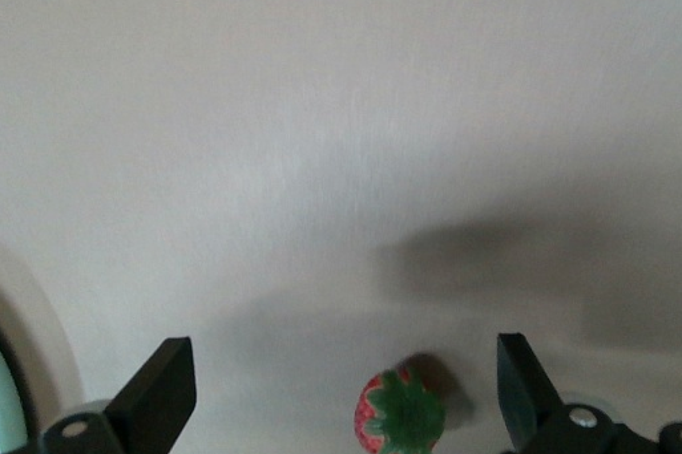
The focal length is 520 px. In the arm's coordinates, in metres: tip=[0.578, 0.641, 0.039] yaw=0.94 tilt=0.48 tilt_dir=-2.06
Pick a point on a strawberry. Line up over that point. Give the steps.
Strawberry: at (399, 417)
Spot straight below the gripper: (394, 299)
Offset right in the image ≈ 0.011 m
Offset up in the image ≈ -0.033 m
Image right, in the arm's axes = (cos(yaw), sin(yaw)) = (cos(0.94), sin(0.94)) = (0.590, 0.808)
Image up, in the arm's axes = (-sin(yaw), cos(yaw)) = (-0.808, 0.590)
Move = offset right × image right + offset up × image up = 0.011 × (0.590, 0.808) + (-0.033) × (-0.808, 0.590) = (0.033, -0.011) m
Goal = tip + move = (0.578, 0.641) + (0.033, -0.011) = (0.611, 0.630) m
Distance to move = √(0.033² + (-0.011)²) = 0.035 m
Lined up to begin with (within 0.02 m)? 0.035 ≥ 0.02, so no
